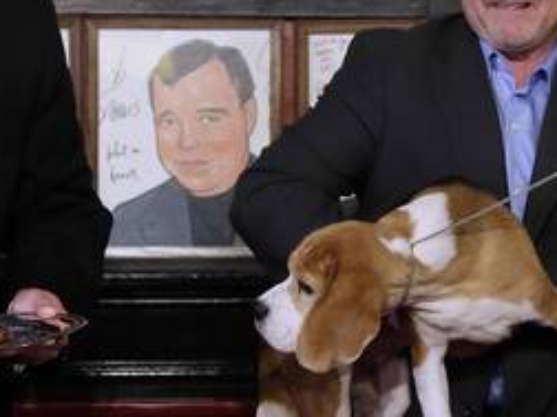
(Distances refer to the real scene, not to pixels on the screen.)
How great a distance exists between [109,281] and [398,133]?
1.40 metres

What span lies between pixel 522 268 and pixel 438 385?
191mm

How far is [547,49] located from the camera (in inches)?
99.5

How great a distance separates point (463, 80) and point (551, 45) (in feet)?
0.45

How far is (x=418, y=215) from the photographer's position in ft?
7.64

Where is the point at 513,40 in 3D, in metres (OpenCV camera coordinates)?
(0.33, -0.24, 2.47)

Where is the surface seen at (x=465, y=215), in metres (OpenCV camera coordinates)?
(0.25, 0.01, 2.34)

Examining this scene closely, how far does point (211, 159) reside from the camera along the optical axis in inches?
154

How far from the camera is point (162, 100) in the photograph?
3898mm

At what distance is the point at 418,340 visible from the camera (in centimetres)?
236

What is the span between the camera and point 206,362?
3.86 meters

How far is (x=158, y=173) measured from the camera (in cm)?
390

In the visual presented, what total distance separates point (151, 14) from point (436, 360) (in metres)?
1.71

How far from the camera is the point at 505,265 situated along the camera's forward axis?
2.34m

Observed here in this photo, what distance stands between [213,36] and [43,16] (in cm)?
127

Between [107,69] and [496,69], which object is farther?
[107,69]

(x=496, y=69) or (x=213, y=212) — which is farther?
(x=213, y=212)

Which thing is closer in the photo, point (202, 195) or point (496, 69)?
point (496, 69)

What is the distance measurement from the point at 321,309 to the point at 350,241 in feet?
0.32

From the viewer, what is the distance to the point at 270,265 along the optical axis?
8.18ft

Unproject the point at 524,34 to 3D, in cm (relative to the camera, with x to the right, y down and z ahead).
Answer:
(34, -24, 246)
